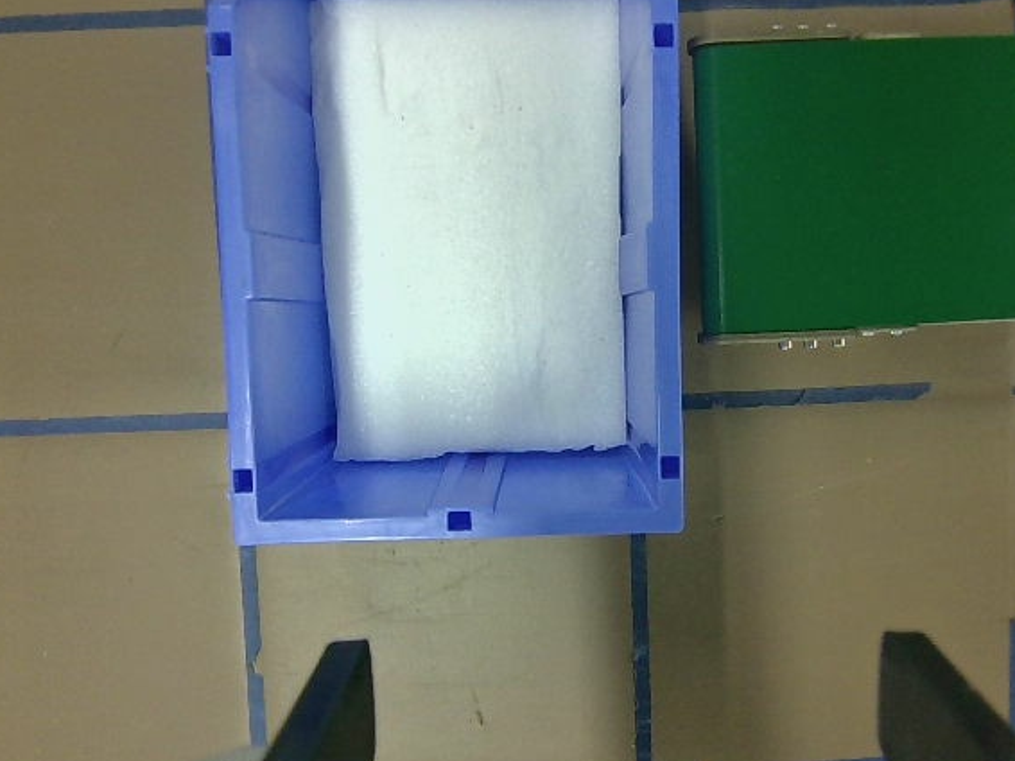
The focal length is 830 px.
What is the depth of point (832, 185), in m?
0.43
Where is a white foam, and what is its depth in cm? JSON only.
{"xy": [468, 106], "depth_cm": 46.6}
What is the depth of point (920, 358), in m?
0.52
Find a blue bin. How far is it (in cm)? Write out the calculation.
Location: (293, 496)
Endpoints: (219, 235), (676, 231)
Size in the image = sqrt((676 - 219)^2 + (235 - 231)^2) = 457 px
True size: about 20.2 cm
Distance = focal length * true size / size in the image = 830 * 20.2 / 457 = 36.7 cm
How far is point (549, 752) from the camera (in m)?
0.53
